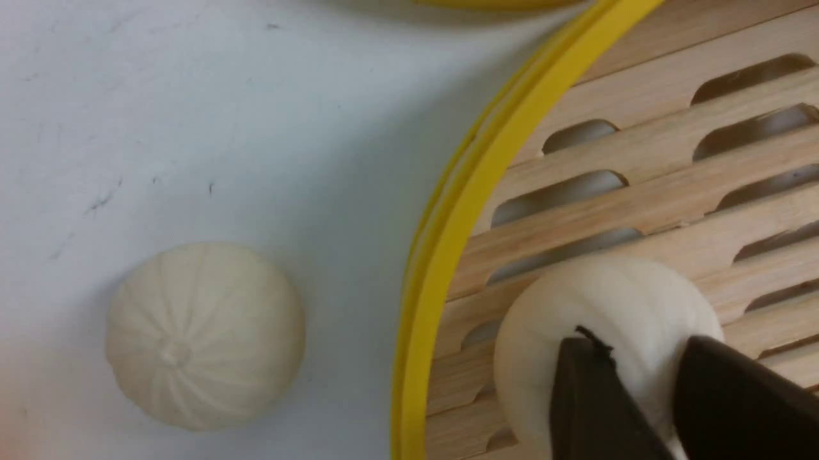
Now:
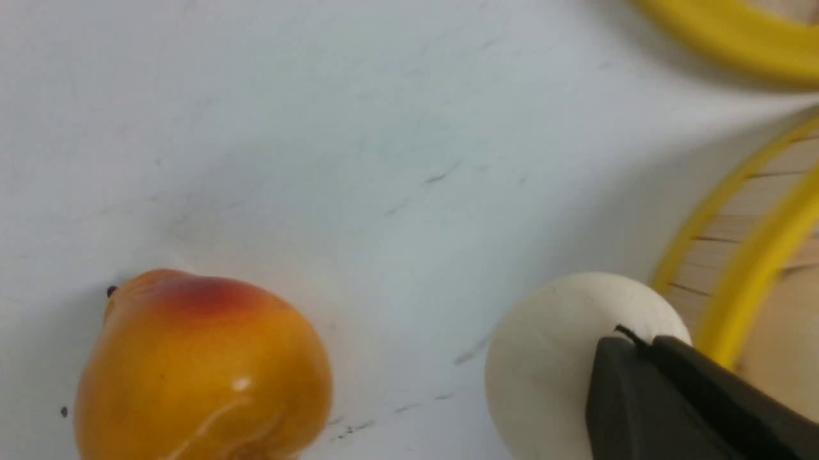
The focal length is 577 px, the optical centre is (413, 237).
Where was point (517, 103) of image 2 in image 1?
[197, 77]
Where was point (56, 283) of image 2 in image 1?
out of view
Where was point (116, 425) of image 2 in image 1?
out of view
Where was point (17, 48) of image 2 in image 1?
out of view
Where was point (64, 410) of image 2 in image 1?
out of view
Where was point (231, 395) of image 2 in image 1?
out of view
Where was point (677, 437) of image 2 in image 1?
on the gripper
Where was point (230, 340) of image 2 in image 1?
out of view
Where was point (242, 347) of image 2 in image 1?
out of view
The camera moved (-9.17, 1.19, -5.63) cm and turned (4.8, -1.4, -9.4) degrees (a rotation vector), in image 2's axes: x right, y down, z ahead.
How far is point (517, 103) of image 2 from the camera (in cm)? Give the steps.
Match in image 1: (197, 77)
Lens distortion: small
Without the rotation = (197, 77) rotated by (-4.8, 1.4, 9.4) degrees = (242, 98)
Parallax in x = 242 - 517 = -275 px
Pixels from centre = 242 - 413 = -171 px
Depth = (focal length · move right - pixels from centre · move ahead) / parallax = (577 · (-9.17) - (-171) · (-5.63)) / (-275) = (-5291.09 - 962.73) / (-275) = -6253.82 / (-275) = 22.7 cm
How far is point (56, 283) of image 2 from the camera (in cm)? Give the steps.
Match in image 1: out of view, so can't triangulate
Depth by eye ≈ 24.2 cm
